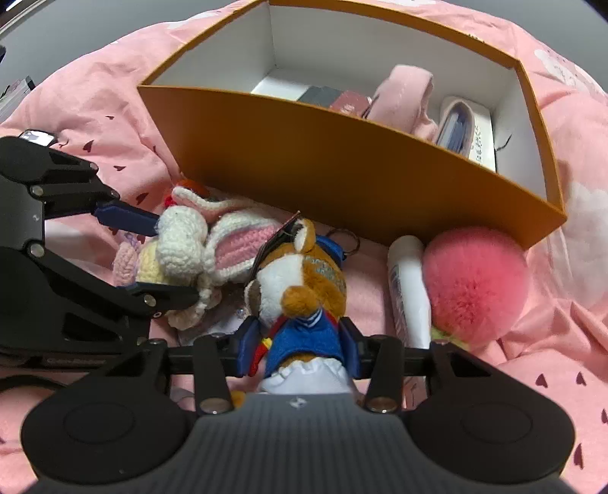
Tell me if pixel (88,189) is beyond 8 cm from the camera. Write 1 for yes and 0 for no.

1

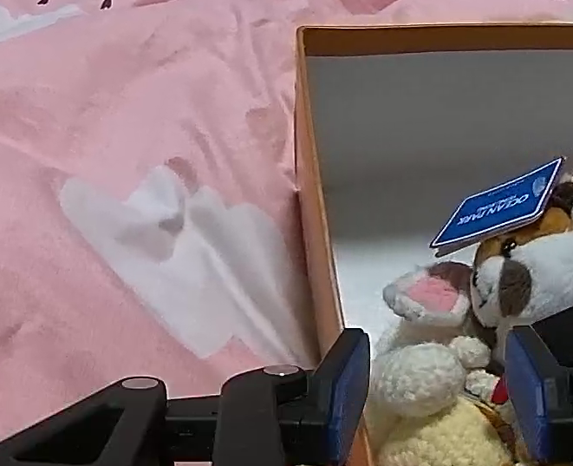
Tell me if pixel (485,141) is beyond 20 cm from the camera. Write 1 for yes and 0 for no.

1

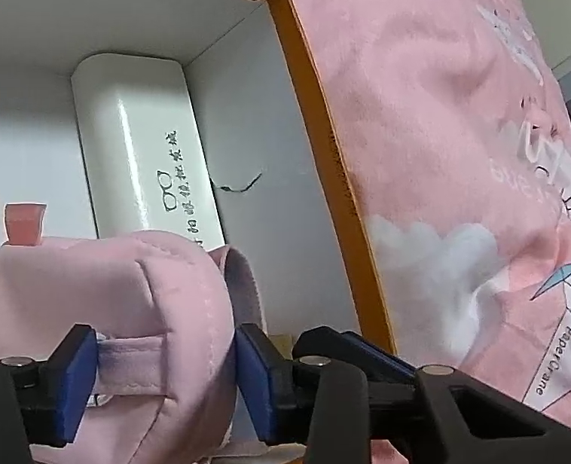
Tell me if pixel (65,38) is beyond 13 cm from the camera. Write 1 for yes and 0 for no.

1

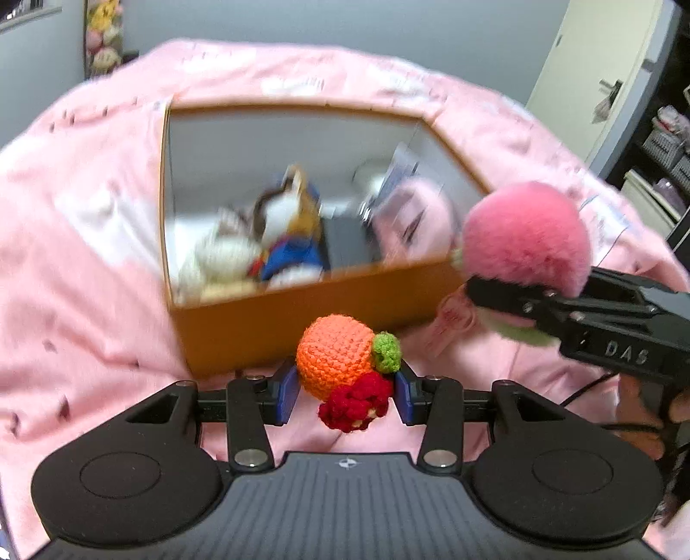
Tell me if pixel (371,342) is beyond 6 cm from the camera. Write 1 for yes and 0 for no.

1

